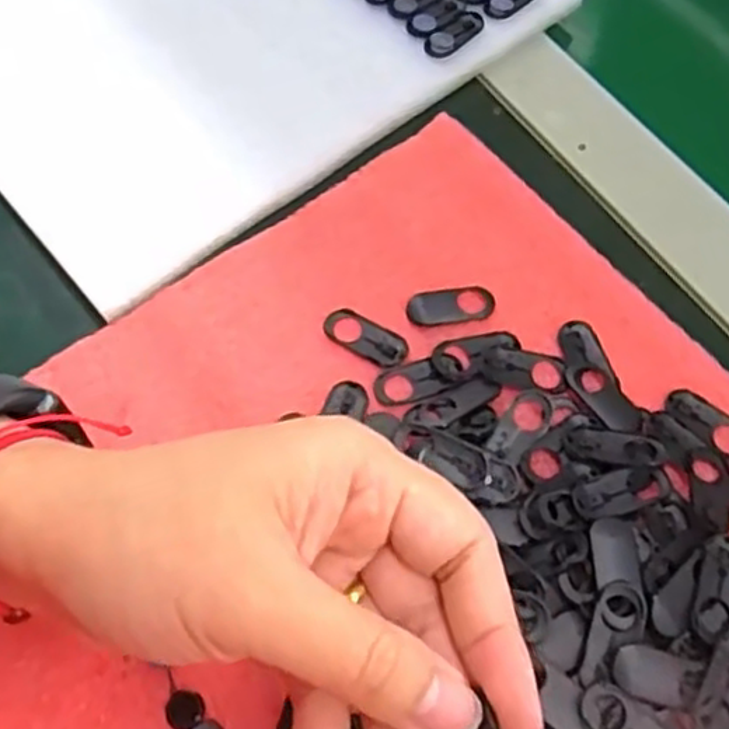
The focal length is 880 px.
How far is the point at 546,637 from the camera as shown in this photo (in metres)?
0.260

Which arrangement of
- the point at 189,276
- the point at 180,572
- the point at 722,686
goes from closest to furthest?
1. the point at 180,572
2. the point at 722,686
3. the point at 189,276

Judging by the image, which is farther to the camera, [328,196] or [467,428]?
[328,196]

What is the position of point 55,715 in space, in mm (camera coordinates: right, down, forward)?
(-89, 100, 266)

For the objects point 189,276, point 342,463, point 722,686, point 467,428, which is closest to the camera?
point 342,463

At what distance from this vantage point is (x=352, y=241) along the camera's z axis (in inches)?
13.29

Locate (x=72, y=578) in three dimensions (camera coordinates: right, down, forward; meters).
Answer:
(-0.065, 0.047, 0.202)

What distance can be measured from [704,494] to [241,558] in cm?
16.3

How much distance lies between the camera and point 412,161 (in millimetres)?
355

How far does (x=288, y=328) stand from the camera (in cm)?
32.0

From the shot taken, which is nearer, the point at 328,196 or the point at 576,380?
the point at 576,380

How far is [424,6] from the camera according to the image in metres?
0.386

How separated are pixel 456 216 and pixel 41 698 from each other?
0.213 m

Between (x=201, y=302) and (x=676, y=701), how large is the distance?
0.203 m

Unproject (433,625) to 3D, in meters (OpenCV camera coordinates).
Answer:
(0.017, 0.064, 0.226)

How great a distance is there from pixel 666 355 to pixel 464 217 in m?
0.090

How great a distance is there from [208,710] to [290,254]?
15.9 cm

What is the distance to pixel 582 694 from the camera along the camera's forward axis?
0.254 meters

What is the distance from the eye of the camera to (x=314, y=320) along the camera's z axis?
0.321 meters

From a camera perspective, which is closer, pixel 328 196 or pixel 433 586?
pixel 433 586

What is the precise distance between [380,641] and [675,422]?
0.475 ft

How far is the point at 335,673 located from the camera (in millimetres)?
197

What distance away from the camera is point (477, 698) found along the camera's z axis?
0.212m
